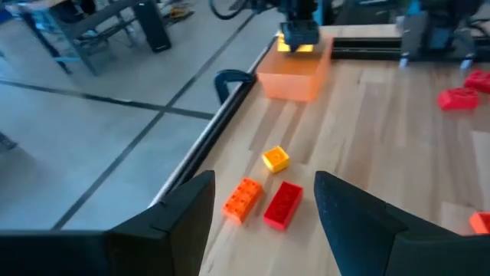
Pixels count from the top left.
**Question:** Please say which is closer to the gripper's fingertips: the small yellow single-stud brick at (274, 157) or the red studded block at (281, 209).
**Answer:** red studded block

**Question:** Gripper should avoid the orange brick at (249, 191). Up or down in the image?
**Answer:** up

